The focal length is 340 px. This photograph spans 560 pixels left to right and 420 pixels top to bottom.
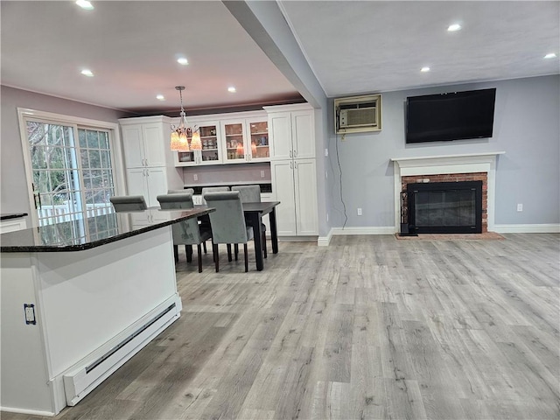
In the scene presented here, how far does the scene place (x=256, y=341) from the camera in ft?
7.82

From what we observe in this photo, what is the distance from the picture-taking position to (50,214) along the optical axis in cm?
478

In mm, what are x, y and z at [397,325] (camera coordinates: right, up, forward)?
(861, -841, 2516)

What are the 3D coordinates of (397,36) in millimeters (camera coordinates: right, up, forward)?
(1095, 1616, 3201)

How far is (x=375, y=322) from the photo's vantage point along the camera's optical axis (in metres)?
2.58

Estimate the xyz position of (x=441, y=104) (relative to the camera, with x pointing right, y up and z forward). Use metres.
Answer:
(2.51, 1.64, 5.34)

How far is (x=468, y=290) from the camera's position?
3.09m

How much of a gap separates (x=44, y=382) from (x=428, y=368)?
2.04 metres

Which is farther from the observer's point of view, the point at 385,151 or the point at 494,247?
the point at 385,151

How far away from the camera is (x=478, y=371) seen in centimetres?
191

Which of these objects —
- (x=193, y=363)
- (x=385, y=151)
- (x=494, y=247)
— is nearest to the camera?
(x=193, y=363)

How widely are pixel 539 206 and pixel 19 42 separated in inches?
267

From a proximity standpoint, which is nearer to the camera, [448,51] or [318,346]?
[318,346]

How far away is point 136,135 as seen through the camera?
6.04 m

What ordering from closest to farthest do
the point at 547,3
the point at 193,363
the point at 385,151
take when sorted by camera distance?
the point at 193,363 < the point at 547,3 < the point at 385,151

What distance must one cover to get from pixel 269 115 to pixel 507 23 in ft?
11.0

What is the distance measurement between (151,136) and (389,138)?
4.07m

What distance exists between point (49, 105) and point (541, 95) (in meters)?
7.05

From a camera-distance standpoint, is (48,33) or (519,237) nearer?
(48,33)

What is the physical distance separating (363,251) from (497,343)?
8.53 feet

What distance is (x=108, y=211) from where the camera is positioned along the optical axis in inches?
231

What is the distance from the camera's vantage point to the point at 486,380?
1.83m

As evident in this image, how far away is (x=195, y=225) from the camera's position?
13.4 ft
